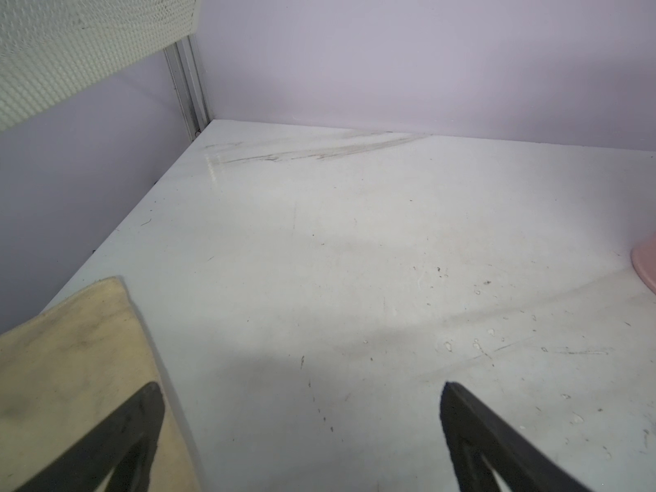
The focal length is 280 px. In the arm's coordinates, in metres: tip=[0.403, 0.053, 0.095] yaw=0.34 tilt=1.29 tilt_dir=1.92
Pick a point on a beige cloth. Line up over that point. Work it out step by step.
Beige cloth: at (18, 397)
Spot straight below the gripper: (309, 459)
Offset right in the image ≈ -0.170 m
Offset up in the image ≈ 0.029 m
Image right, in the arm's axes = (cos(yaw), sin(yaw)) = (cos(0.34), sin(0.34)) = (0.943, 0.333)
Image up, in the arm's axes = (-sin(yaw), cos(yaw)) = (-0.333, 0.943)
Move = offset right · image right + offset up · image up = -0.170 · (0.943, 0.333) + 0.029 · (-0.333, 0.943) = (-0.170, -0.029) m
New position = tip + move = (0.403, 0.053) + (-0.170, -0.029) = (0.233, 0.024) m
Length of the move = √((-0.170)² + (-0.029)²) = 0.172 m
Already lined up (within 0.02 m)? 0.172 ≥ 0.02, so no
